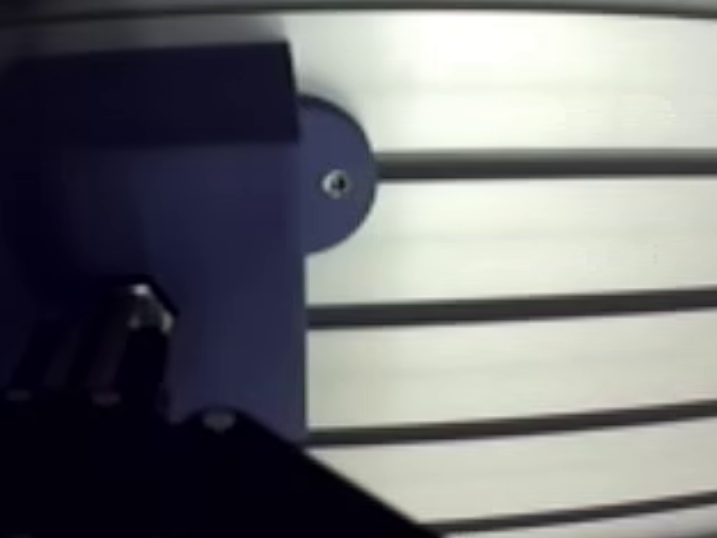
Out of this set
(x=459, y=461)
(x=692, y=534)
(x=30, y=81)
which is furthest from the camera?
(x=692, y=534)

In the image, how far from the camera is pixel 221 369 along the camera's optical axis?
189 millimetres

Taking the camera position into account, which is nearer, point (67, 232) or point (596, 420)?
point (67, 232)

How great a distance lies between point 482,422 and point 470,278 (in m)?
0.065

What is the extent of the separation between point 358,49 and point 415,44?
15 mm

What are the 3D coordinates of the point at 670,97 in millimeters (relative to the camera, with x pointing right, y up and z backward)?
(92, 50, -244)

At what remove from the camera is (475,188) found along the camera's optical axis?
253mm

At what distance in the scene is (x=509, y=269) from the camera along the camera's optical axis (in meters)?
0.268

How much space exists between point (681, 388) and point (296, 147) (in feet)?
0.653

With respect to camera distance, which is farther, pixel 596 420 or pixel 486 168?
pixel 596 420

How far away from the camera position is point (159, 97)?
0.188 meters

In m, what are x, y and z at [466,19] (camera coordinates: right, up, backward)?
(0.029, 0.066, -0.226)

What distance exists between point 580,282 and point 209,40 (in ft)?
0.448

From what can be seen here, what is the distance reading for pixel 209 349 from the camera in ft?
0.611

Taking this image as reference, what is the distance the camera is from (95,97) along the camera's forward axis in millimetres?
187

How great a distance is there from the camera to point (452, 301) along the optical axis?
279 millimetres

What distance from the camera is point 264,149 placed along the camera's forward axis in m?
0.166

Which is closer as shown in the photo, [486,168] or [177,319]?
[177,319]

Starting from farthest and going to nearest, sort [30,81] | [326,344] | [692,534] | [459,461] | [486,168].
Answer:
[692,534], [459,461], [326,344], [486,168], [30,81]

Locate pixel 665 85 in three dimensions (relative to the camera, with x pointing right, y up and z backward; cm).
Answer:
(9.0, 5.2, -24.1)

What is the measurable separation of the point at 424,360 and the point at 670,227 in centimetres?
9.0

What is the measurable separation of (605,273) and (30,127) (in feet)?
0.591

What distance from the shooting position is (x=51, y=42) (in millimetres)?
217
